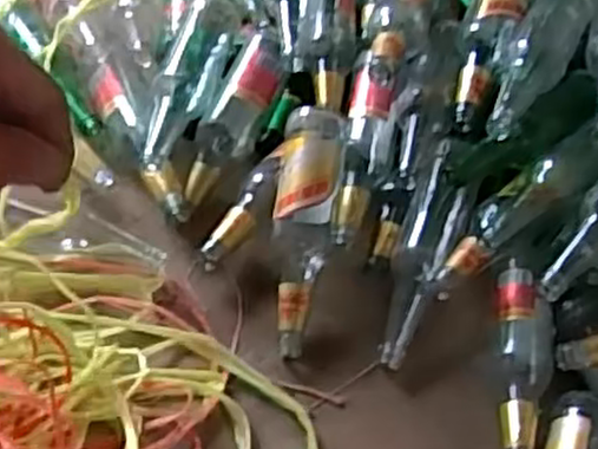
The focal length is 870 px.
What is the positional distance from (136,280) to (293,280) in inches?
6.38

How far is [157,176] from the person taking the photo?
3.120 ft

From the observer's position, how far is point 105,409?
795 mm

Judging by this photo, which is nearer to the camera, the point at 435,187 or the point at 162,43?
the point at 435,187

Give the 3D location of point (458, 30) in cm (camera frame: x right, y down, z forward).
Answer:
(19.3, -23.5, 103.6)

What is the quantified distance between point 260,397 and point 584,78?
534mm

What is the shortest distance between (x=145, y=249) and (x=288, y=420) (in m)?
0.23

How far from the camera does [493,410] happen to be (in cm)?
90.5

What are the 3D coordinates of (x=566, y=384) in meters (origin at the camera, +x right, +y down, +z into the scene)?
(0.275, 0.165, 0.877)

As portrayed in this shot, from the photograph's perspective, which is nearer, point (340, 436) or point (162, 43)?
point (340, 436)

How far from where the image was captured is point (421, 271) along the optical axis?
916 millimetres

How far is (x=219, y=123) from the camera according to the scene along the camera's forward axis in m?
1.01

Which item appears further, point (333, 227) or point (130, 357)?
point (333, 227)

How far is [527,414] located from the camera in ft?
2.78

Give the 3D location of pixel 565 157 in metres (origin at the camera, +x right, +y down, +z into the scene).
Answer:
(0.290, -0.073, 0.924)

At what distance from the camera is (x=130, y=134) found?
3.383 feet

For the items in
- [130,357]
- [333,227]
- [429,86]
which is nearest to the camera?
[130,357]

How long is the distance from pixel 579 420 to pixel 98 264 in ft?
1.69

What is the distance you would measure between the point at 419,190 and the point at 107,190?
353 mm

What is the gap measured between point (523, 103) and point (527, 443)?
0.36 m

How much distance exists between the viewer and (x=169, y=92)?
0.99 metres

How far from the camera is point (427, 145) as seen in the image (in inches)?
39.02

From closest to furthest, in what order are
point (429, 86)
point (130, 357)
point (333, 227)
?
point (130, 357) → point (333, 227) → point (429, 86)
